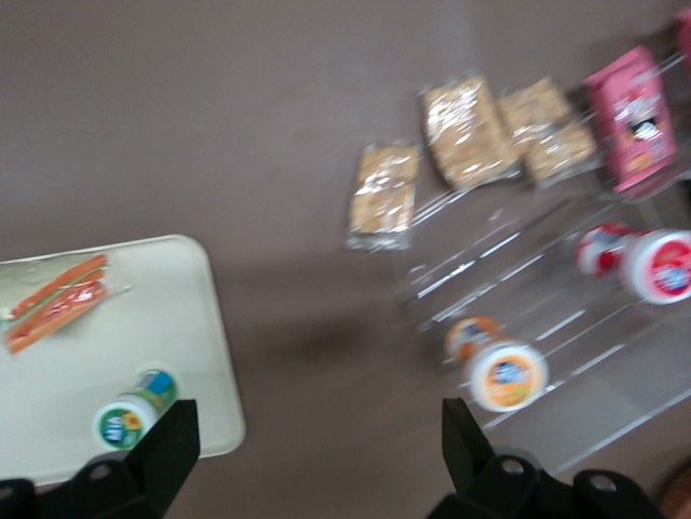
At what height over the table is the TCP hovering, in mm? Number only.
319
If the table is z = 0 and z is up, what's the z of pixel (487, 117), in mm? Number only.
31
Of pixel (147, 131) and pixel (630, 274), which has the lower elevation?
pixel (147, 131)
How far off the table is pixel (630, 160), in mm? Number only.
62
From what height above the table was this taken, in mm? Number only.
463
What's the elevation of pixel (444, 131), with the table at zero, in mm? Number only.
26
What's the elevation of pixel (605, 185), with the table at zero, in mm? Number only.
18
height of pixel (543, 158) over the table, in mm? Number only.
50
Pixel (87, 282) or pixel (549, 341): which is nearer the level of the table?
pixel (549, 341)
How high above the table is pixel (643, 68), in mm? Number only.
60
